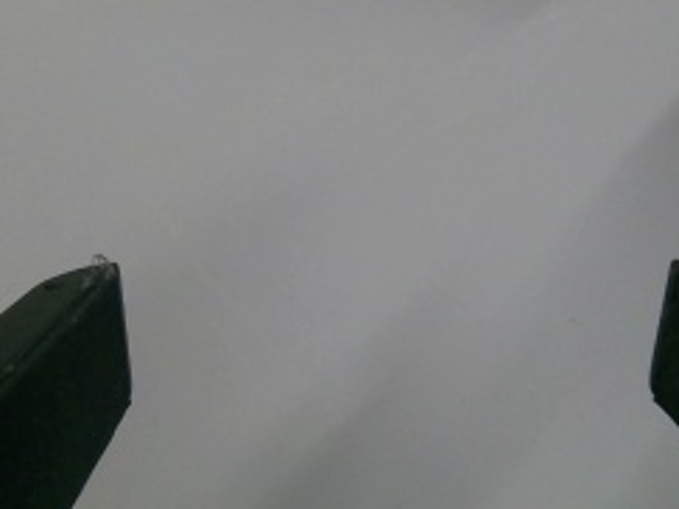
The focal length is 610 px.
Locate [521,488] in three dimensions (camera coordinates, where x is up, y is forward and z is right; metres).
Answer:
(-0.059, 0.153, 0.046)

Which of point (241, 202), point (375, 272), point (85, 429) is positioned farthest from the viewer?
point (241, 202)

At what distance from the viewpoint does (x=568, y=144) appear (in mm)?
229

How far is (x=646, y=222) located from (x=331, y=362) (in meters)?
0.117

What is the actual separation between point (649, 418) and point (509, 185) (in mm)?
89

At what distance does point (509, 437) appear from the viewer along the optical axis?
16.1 cm

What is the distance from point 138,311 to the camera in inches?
7.42

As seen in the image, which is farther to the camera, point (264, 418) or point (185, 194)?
point (185, 194)

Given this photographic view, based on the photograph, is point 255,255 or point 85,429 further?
point 255,255

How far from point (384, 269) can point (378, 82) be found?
0.097 metres

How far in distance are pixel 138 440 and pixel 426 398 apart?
8.0 centimetres

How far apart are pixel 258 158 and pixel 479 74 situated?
0.101 m

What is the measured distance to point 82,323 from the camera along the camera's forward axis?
0.079 m

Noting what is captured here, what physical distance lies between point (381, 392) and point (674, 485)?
3.01 inches

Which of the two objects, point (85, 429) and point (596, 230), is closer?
point (85, 429)

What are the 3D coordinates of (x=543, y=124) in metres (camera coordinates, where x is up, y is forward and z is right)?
(0.050, 0.236, 0.079)

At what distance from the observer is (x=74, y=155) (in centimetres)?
23.3

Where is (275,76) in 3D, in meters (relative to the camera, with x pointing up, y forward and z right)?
(0.076, 0.260, -0.028)

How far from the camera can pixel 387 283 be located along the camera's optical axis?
192 millimetres

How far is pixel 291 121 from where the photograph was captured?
0.241 metres

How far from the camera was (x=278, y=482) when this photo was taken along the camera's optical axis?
0.155 m

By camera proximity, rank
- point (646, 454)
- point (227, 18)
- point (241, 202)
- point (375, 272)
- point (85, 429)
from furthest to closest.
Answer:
1. point (227, 18)
2. point (241, 202)
3. point (375, 272)
4. point (646, 454)
5. point (85, 429)

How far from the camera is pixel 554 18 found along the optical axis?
280mm
